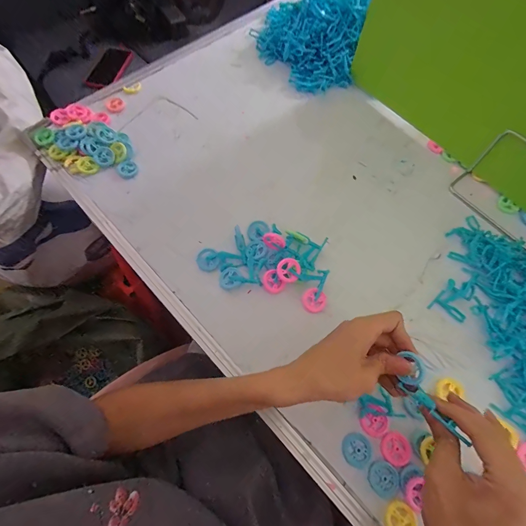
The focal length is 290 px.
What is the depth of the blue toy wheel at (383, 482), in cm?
29.3
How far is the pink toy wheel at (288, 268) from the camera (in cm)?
36.2
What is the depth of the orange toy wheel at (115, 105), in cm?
49.1
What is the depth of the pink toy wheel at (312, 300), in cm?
36.2
